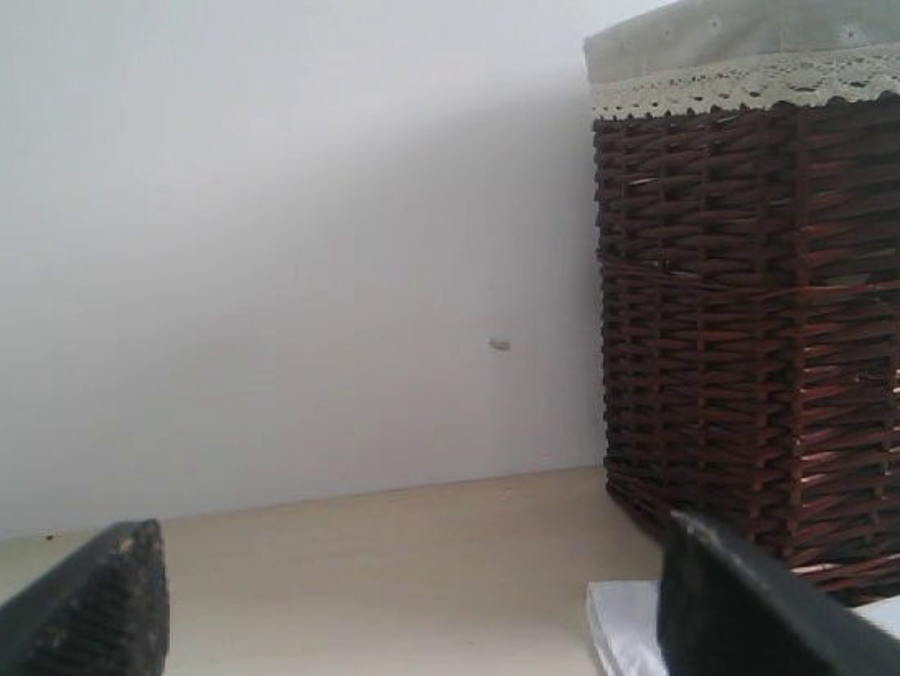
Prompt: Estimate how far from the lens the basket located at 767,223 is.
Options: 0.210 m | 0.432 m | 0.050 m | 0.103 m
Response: 0.432 m

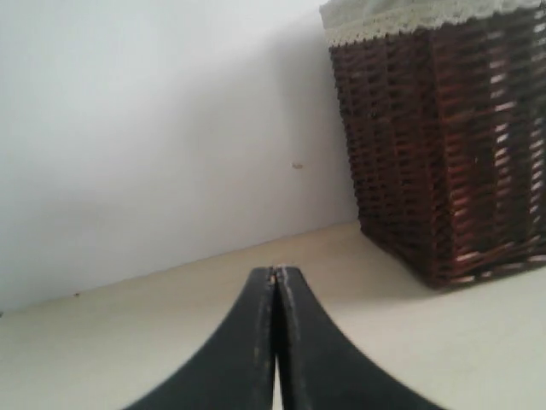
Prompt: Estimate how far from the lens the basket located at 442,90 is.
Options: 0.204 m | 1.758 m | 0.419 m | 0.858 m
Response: 0.419 m

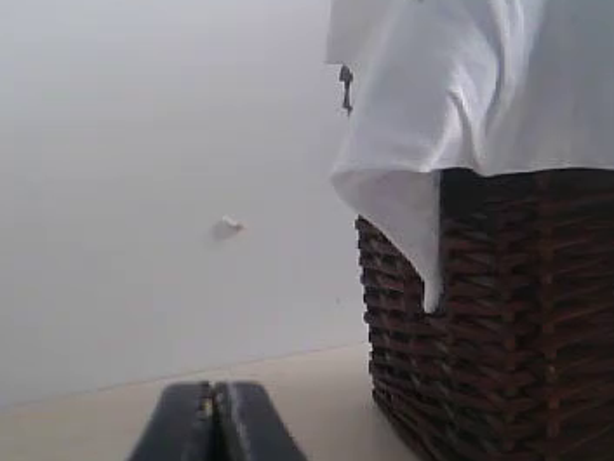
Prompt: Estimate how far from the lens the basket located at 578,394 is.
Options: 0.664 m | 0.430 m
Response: 0.430 m

